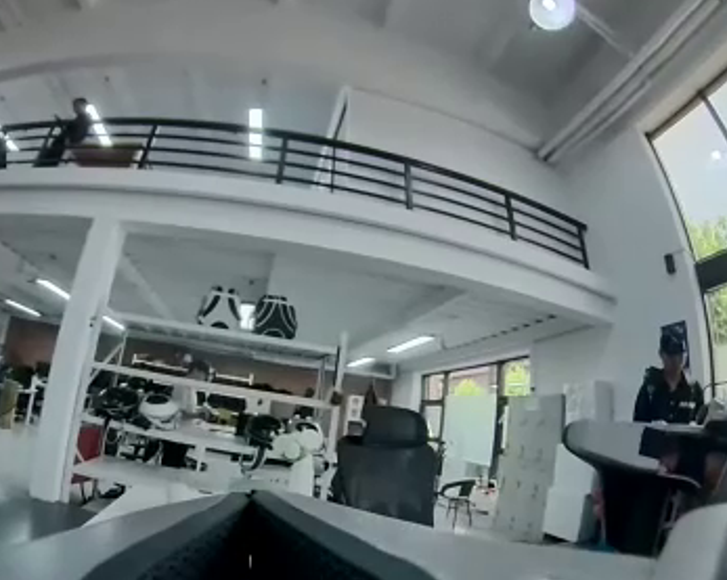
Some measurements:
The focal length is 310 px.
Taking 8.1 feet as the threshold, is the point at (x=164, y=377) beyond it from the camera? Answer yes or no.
No
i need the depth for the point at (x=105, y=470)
Approx. 5.2 feet
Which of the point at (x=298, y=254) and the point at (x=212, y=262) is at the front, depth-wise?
The point at (x=298, y=254)
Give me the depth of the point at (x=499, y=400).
Approx. 16.6 feet
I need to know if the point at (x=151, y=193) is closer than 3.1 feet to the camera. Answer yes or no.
No
